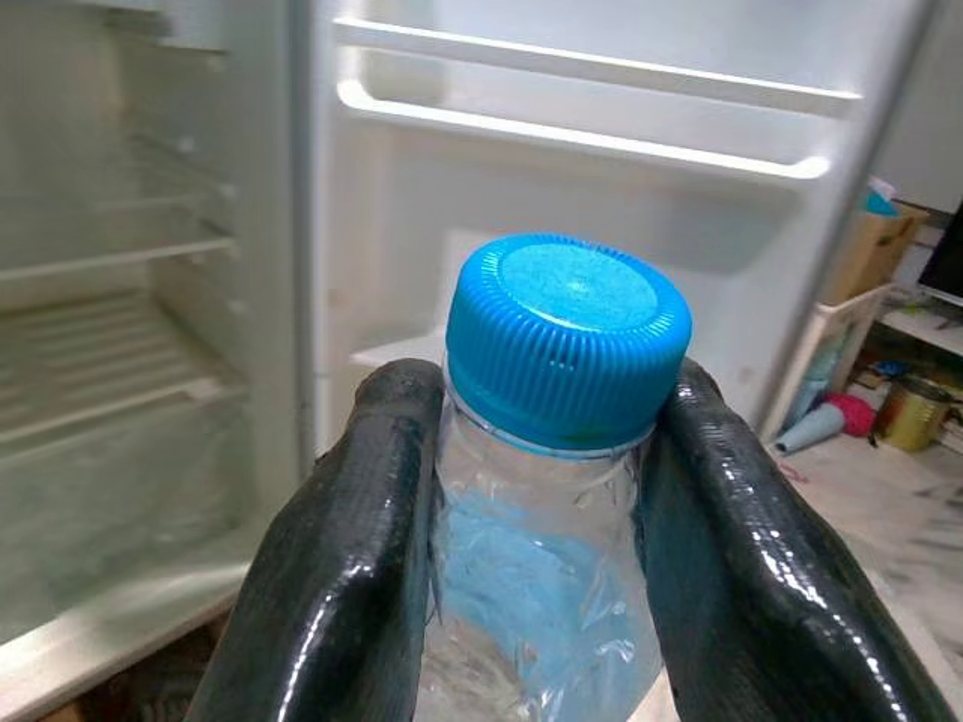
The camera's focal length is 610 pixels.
Please work out how wide the blue cap is. Tell me briefly.
Side to side, the width of the blue cap is about 29 mm.

please estimate depth for the blue cap
Tell me briefly.
The depth of the blue cap is 69 mm.

